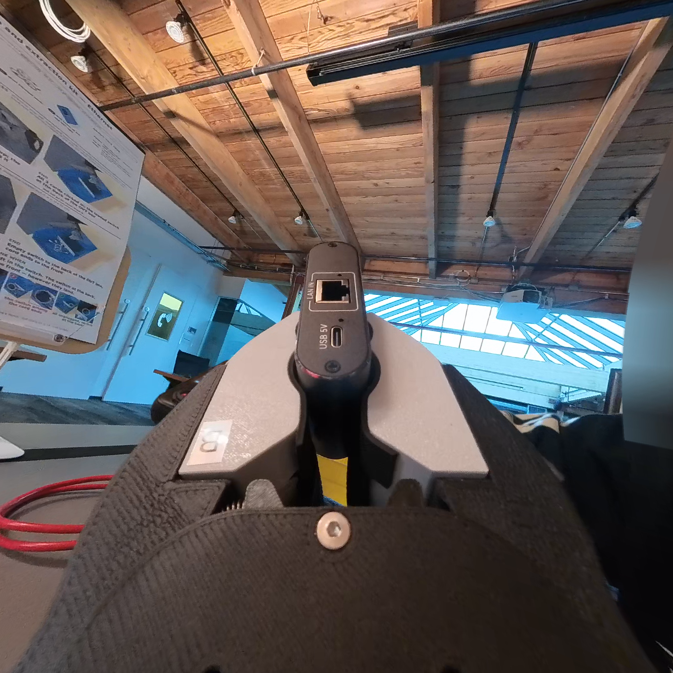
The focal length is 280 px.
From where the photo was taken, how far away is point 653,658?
8.78 inches

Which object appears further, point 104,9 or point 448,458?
point 104,9

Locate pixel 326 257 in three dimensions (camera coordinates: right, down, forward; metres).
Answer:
(-0.004, -0.032, 0.116)

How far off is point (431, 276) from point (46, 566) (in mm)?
4778

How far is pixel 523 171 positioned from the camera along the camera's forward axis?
2.732m

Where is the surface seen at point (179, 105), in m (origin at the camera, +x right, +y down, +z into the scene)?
(-1.582, -2.322, 2.841)

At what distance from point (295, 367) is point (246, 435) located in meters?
0.028

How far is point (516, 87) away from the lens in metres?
2.106

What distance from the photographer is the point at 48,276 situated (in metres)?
0.420

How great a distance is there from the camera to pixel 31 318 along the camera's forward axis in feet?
1.303

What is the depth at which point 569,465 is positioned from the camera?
12.63 inches

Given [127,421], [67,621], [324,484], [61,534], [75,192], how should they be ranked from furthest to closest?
[127,421]
[75,192]
[324,484]
[61,534]
[67,621]

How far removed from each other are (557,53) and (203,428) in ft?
9.914

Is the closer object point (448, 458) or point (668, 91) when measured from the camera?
point (448, 458)

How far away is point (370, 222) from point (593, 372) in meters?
4.709

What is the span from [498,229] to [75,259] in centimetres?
412.3

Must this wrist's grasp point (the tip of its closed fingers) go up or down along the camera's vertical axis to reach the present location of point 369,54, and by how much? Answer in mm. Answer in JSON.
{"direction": "up", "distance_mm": 1801}

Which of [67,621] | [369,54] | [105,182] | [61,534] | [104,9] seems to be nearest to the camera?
[67,621]

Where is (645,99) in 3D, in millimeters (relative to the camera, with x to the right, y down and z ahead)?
(2162, -1659, 1978)

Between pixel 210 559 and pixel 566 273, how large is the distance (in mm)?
5032

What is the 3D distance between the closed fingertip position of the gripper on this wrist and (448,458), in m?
0.091

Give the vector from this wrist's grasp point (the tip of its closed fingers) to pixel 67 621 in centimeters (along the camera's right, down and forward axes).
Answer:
(-4.0, 5.3, -10.1)

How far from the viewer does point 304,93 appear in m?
2.576

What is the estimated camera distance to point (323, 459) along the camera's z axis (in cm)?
45.2

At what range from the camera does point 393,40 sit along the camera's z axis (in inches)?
66.21

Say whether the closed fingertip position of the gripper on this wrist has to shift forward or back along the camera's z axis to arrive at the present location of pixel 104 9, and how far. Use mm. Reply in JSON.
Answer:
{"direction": "forward", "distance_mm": 2056}

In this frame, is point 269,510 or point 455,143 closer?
point 269,510
